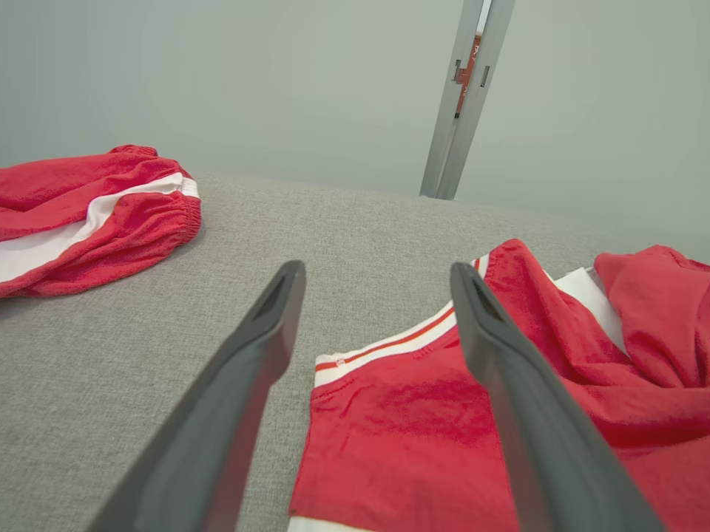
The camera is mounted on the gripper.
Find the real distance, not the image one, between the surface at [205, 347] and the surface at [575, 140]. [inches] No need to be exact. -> 29
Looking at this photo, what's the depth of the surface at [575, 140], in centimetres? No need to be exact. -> 67
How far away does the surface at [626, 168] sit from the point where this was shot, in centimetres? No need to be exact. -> 70
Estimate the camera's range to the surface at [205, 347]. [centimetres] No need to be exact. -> 22
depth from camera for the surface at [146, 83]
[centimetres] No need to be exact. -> 64
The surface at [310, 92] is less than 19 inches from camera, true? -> No
